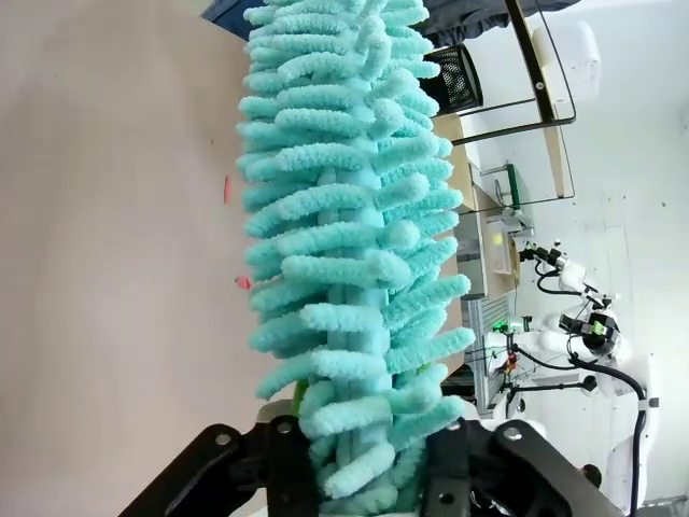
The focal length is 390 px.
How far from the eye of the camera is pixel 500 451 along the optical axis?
9.3cm

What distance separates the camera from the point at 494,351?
2.089 meters

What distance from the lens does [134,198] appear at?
0.332 meters

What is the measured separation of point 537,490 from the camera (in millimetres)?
82

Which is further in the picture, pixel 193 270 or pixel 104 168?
pixel 193 270

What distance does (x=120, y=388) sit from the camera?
29.6 cm

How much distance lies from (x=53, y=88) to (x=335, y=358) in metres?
0.368

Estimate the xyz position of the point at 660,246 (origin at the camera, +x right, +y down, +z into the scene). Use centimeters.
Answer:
(282.0, -29.9, 276.5)

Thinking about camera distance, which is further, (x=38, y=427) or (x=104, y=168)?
(x=104, y=168)

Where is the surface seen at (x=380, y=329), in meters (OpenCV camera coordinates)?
(0.008, 0.014, 0.104)

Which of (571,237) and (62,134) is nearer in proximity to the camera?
(62,134)

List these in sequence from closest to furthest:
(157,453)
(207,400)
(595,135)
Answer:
(157,453)
(207,400)
(595,135)

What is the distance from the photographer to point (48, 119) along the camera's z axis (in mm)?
250

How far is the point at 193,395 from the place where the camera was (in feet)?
1.197

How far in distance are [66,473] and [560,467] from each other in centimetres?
34.5

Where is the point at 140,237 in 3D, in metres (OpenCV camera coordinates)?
(-0.205, -0.040, 0.337)

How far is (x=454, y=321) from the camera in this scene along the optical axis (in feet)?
4.009

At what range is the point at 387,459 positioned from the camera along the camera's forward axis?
0.308 feet

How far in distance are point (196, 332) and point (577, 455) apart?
3.827 meters

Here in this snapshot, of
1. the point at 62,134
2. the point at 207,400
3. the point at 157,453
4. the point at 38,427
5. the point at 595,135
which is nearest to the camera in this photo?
the point at 38,427

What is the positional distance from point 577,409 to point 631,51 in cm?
310.9

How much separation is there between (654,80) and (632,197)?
1.143 meters

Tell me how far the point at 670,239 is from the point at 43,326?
4.033 metres
